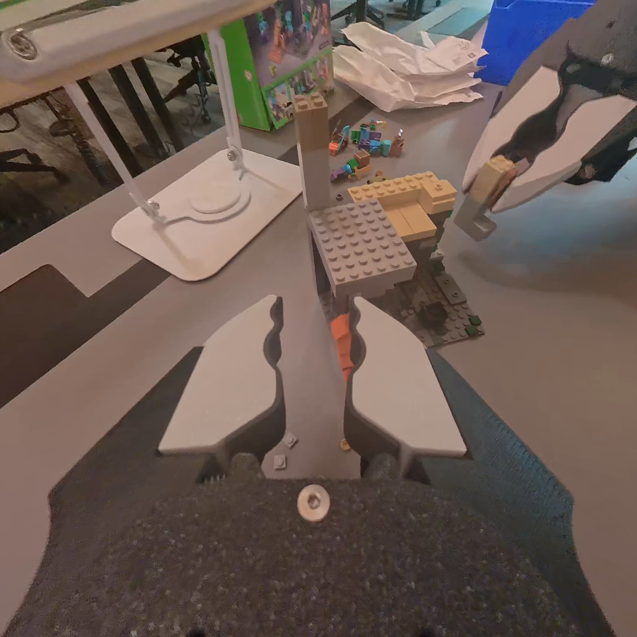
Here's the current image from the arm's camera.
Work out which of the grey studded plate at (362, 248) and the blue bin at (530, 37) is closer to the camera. the grey studded plate
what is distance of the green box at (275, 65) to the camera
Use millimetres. ~382mm
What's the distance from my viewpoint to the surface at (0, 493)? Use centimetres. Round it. ~19cm
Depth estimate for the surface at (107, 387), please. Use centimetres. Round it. ~23cm
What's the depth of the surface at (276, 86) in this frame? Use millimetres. ~397mm
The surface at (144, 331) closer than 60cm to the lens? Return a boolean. true
